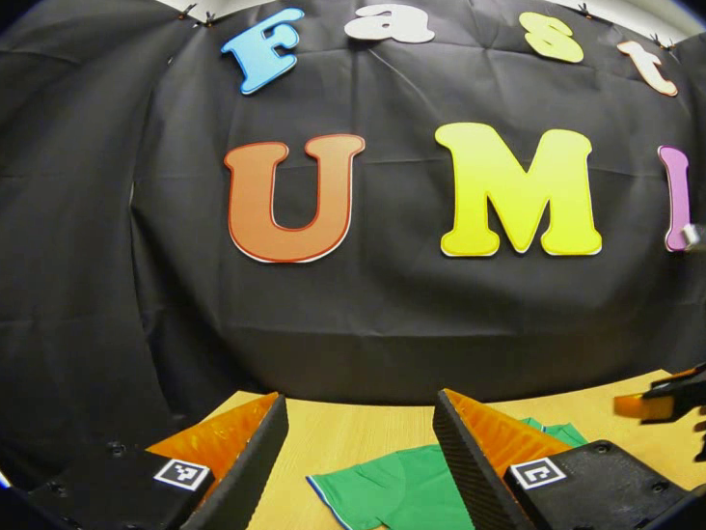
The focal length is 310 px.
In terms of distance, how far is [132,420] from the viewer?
48.4 cm

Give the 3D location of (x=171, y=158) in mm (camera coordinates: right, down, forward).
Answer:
(-449, -297, 624)

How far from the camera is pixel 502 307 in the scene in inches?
19.73

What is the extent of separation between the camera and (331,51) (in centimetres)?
62.4

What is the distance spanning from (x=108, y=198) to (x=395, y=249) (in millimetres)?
676

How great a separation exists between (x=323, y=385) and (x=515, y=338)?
0.39 metres

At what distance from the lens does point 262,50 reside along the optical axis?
67.0cm

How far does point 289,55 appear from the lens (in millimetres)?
647

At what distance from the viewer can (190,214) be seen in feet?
2.01

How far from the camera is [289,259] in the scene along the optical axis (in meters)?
0.59

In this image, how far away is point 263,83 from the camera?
658mm

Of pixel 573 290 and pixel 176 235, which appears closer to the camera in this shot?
pixel 573 290

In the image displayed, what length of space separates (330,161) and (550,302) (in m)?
0.53

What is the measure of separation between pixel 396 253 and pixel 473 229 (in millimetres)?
148

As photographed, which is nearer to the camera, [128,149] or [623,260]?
[623,260]

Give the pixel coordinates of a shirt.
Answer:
(425, 527)

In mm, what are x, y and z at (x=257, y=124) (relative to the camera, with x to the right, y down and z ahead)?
(-233, -384, 647)

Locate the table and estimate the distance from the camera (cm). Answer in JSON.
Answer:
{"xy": [348, 431], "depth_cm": 45.3}

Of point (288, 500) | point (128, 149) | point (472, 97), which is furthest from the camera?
point (128, 149)
